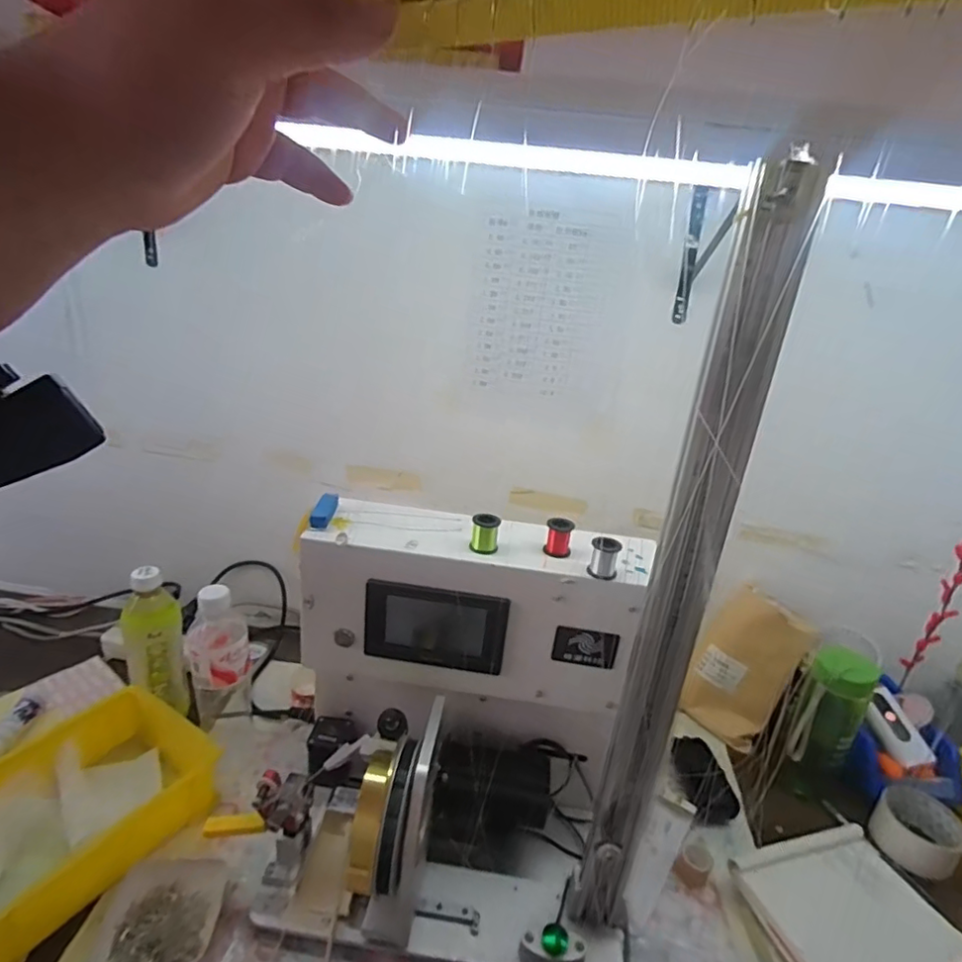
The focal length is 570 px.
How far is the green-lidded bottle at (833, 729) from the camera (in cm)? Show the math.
Endpoints: (854, 650), (795, 794)
Real span ≈ 19.7 cm
Span in the image = √((854 − 795)² + (794 − 650)²) = 156 px
Distance from the camera = focal length × real span / span in the image = 570 × 19.7 / 156 = 72.0 cm
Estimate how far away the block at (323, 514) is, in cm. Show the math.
Endpoints: (332, 493), (314, 529)
Real span ≈ 4.1 cm
Span in the image = √((332 − 314)² + (529 − 493)²) = 40 px
Distance from the camera = focal length × real span / span in the image = 570 × 4.1 / 40 = 58.4 cm
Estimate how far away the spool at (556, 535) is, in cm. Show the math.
Endpoints: (561, 517), (555, 558)
Real span ≈ 4.0 cm
Span in the image = √((561 − 555)² + (558 − 517)²) = 41 px
Distance from the camera = focal length × real span / span in the image = 570 × 4.0 / 41 = 55.6 cm
